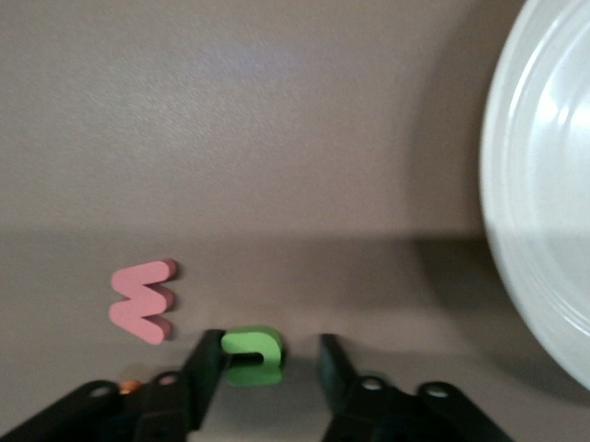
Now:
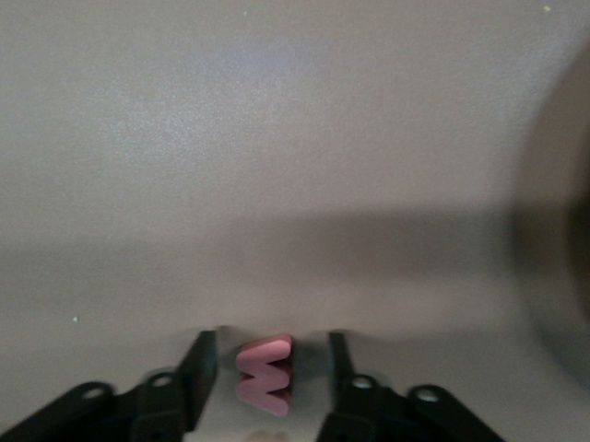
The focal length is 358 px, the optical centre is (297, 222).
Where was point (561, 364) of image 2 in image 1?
[448, 314]
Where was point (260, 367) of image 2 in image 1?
[136, 289]
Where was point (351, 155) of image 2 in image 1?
[252, 74]
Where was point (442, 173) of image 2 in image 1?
[343, 102]
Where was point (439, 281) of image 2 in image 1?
[331, 216]
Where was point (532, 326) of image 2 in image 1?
[422, 271]
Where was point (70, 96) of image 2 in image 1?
out of view
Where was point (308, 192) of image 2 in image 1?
[204, 110]
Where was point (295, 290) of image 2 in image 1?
[184, 213]
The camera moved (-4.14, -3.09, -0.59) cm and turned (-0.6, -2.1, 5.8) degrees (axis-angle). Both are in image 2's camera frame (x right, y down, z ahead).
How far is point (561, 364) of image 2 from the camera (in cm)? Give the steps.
Match in image 1: (448, 314)
Lens distortion: small
Without the rotation = (448, 314) rotated by (0.6, 2.1, -5.8) degrees = (472, 295)
Disparity in x = 472 − 561 = -89 px
Pixels from centre = 472 − 297 = 175 px
Depth = (focal length × move right − pixels from centre × move ahead) ÷ disparity = (358 × (-4.14) − 175 × (-0.59)) ÷ (-89) = (-1482.12 − (-103.25)) ÷ (-89) = -1378.87 ÷ (-89) = 15.5 cm
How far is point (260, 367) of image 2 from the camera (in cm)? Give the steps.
Match in image 1: (136, 289)
Lens distortion: small
Without the rotation = (136, 289) rotated by (0.6, 2.1, -5.8) degrees = (159, 299)
Disparity in x = 159 − 260 = -101 px
Pixels from centre = 159 − 297 = -138 px
Depth = (focal length × move right − pixels from centre × move ahead) ÷ disparity = (358 × (-4.14) − (-138) × (-0.59)) ÷ (-101) = (-1482.12 − 81.42) ÷ (-101) = -1563.54 ÷ (-101) = 15.5 cm
